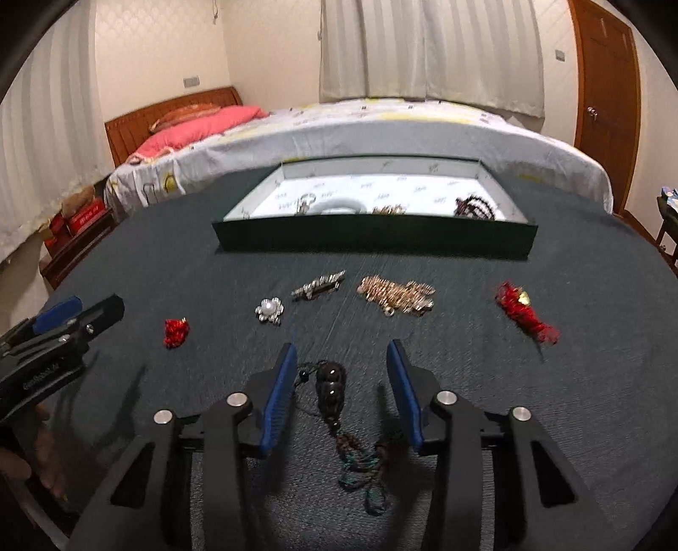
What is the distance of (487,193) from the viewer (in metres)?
0.31

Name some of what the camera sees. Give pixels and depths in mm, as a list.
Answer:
- dark pendant [332,388]: 128 mm

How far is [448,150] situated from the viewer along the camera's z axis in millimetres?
479

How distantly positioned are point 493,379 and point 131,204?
4.538ft

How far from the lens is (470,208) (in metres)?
0.25

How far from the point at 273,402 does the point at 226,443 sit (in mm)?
24

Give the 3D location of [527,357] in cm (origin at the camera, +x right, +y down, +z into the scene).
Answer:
(12.0, 4.6, 13.2)

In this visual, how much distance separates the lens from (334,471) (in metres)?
0.10

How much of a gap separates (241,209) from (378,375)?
26.0cm

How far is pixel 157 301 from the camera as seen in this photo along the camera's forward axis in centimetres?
21.4

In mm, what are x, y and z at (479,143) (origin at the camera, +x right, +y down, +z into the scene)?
(300, -308, 445)

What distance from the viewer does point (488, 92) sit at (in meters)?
1.19

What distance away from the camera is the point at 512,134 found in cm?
40.6

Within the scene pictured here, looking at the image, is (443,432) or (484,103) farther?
(484,103)

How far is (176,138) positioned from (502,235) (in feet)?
4.52

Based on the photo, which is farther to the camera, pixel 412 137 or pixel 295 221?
pixel 412 137

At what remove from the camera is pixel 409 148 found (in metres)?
0.51

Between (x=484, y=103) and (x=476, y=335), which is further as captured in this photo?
(x=484, y=103)
